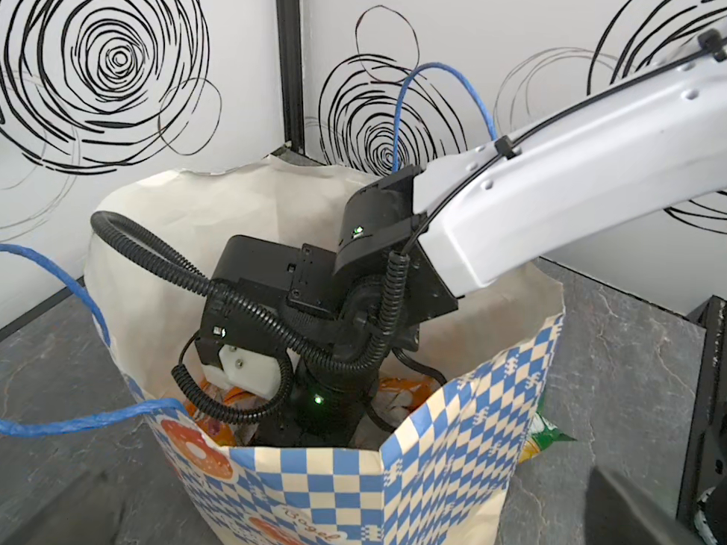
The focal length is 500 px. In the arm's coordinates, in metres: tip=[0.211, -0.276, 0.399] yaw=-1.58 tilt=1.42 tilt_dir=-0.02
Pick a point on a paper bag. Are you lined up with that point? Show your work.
Paper bag: at (358, 537)
Where the gripper would land if lowered vertically: below the picture
Gap right in the picture: about 0.010 m
Gap up in the picture: about 0.069 m
Picture right, in the arm's axes = (cos(yaw), sin(yaw)) = (cos(-1.58), sin(-1.58)) = (-0.009, -1.000)
Picture up, in the arm's axes = (-sin(yaw), cos(yaw)) = (1.000, -0.009)
Move = gap right * picture right + gap up * picture up = 0.010 * (-0.009, -1.000) + 0.069 * (1.000, -0.009) = (0.069, -0.011) m
Goal = tip + move = (0.211, -0.276) + (0.069, -0.011) = (0.280, -0.287) m
Distance to move = sqrt(0.069^2 + (-0.011)^2) = 0.070 m
Lined up (within 0.02 m)? 0.070 >= 0.02, so no
